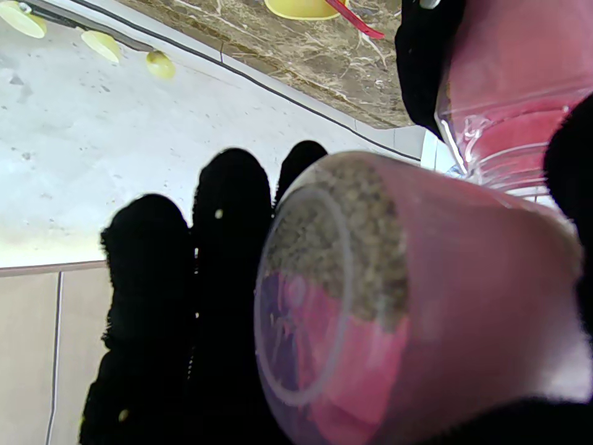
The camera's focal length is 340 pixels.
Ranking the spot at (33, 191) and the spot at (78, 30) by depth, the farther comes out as the spot at (78, 30).
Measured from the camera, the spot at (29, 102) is 14.7 inches away.
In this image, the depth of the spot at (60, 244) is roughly 14.6 inches.
